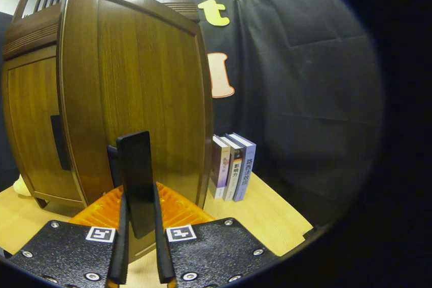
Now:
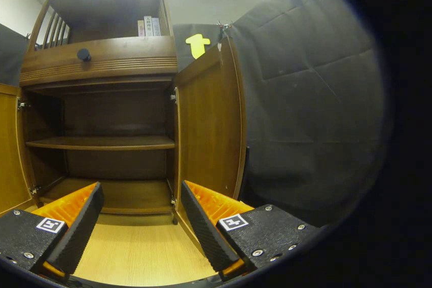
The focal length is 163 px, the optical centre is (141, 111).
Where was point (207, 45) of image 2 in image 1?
[222, 11]
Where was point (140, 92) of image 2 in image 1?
hidden
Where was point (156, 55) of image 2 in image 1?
[168, 1]
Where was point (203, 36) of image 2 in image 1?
[216, 1]
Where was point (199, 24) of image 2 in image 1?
out of view
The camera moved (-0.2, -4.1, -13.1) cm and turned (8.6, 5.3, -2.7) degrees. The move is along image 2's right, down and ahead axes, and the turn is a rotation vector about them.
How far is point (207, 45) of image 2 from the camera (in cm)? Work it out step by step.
Match in image 1: (222, 11)
Lens distortion: too large to triangulate
Depth ≈ 117.1 cm
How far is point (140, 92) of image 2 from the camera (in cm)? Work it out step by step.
Match in image 1: hidden, so can't triangulate
Depth ≈ 75.2 cm
